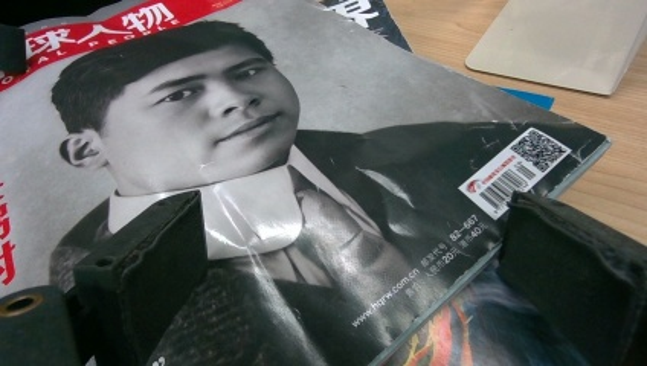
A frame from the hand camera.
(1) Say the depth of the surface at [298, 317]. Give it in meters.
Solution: approximately 0.080 m
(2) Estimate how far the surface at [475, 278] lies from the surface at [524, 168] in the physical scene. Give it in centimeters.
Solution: approximately 3.8 cm
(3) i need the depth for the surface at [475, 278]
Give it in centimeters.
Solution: approximately 8.2 cm
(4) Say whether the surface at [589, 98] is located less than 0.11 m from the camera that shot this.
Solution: no
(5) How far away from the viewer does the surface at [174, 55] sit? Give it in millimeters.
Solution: approximately 183 mm
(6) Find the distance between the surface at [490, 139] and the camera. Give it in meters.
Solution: approximately 0.104 m
